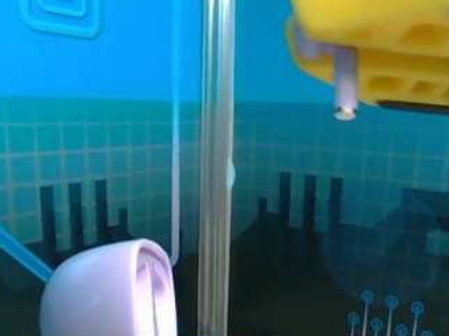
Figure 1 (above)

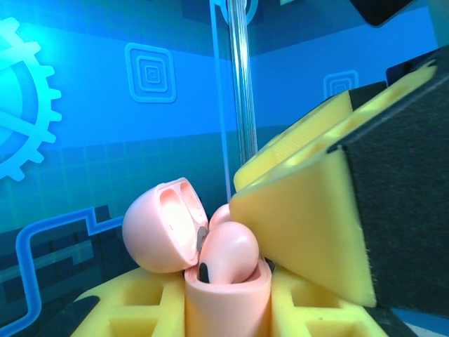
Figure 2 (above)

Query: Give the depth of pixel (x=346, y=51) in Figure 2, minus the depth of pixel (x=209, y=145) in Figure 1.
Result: -30.6 centimeters
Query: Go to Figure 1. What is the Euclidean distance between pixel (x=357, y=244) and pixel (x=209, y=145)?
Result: Approx. 28.7 centimeters
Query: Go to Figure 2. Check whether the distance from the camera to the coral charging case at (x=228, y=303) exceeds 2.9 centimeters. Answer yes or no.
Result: Yes
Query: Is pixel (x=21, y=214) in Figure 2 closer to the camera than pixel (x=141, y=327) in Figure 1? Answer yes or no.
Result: No
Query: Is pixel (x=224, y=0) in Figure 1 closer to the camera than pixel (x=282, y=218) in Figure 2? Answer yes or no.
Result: No
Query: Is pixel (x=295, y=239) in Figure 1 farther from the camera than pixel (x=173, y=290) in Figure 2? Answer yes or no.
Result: Yes
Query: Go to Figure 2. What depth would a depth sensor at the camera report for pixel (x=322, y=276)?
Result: Approx. 6.1 centimeters
